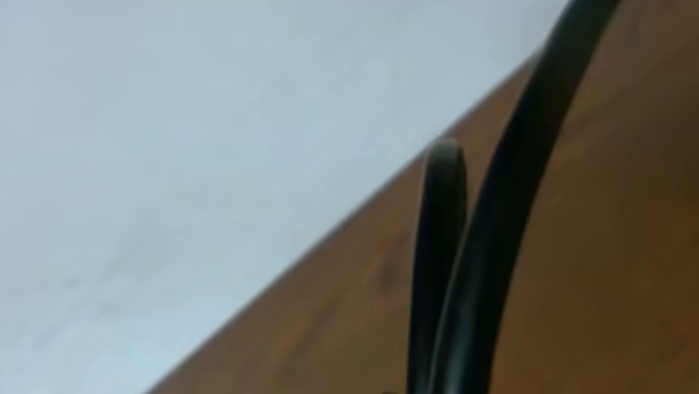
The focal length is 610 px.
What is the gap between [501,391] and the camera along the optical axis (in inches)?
16.54

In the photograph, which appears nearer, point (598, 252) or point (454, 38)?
point (598, 252)

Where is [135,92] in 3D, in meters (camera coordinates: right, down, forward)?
(-0.155, -0.075, 0.465)

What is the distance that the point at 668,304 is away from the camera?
1.212 ft

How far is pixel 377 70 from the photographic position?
0.51 meters

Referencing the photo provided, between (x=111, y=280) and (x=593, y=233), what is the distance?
1.393 ft

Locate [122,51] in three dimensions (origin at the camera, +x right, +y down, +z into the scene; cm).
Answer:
(-15.6, -10.0, 44.3)

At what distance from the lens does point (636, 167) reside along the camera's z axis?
1.399ft

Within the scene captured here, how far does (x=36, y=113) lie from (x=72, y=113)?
2.3 centimetres

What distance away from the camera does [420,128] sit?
56.0 cm

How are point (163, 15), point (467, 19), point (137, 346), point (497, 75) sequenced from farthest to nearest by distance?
1. point (137, 346)
2. point (497, 75)
3. point (467, 19)
4. point (163, 15)

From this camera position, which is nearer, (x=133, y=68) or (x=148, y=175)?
(x=133, y=68)

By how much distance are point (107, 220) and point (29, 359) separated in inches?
7.63

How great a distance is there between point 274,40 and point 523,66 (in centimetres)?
22.5

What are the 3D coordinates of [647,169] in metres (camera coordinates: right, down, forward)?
(0.214, -0.020, 0.420)

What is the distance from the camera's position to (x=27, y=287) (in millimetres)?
554

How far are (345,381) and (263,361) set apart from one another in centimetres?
11.4

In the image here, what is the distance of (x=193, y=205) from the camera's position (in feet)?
1.79

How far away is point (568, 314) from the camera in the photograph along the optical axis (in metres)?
0.41

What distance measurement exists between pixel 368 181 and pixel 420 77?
0.11 meters

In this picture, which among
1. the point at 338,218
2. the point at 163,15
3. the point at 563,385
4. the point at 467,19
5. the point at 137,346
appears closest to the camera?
the point at 563,385

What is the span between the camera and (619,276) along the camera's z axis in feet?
1.31
